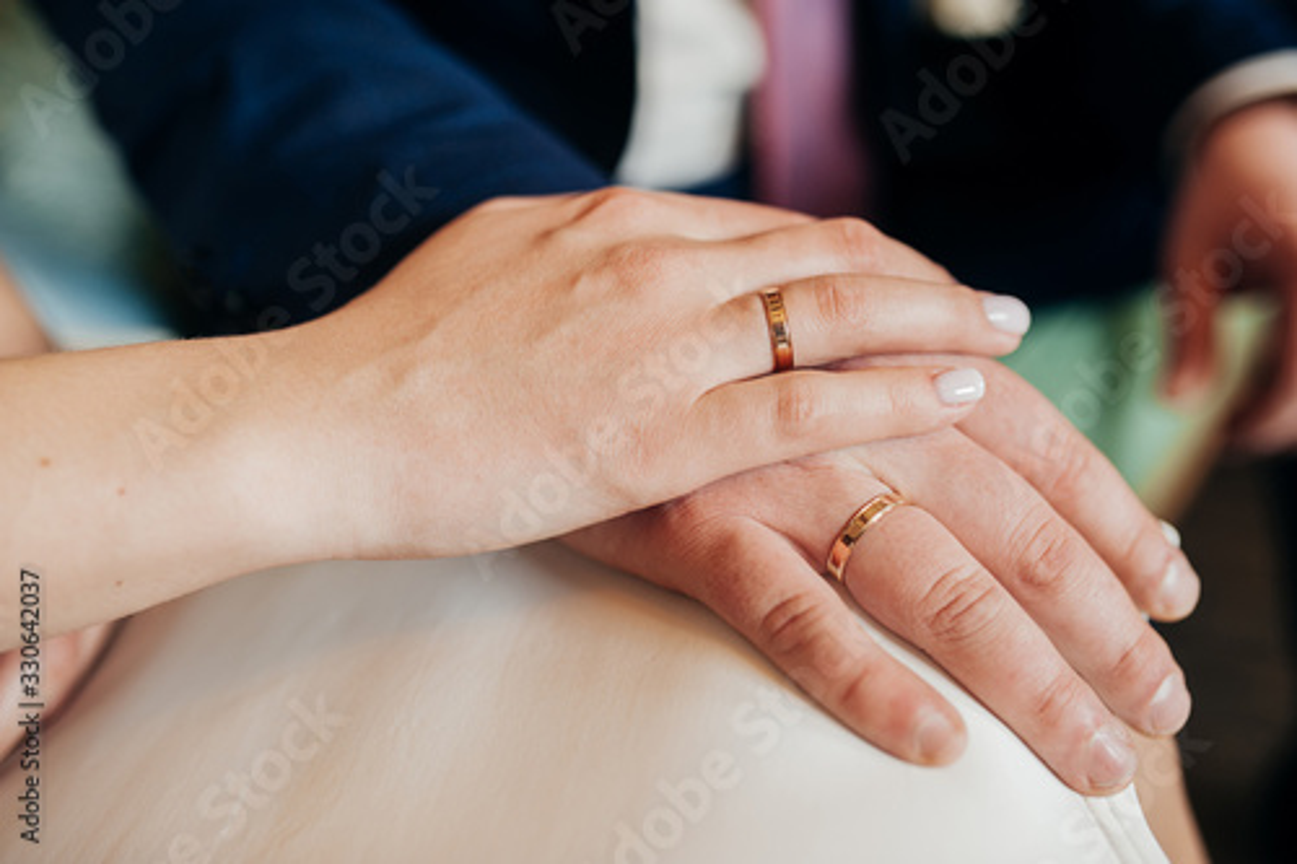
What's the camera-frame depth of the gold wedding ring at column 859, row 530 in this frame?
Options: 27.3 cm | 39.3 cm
27.3 cm
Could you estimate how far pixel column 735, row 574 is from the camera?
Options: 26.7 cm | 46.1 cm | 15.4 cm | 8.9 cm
26.7 cm
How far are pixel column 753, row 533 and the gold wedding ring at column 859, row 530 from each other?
2.1 cm
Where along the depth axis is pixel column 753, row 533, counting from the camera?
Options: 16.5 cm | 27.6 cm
27.6 cm
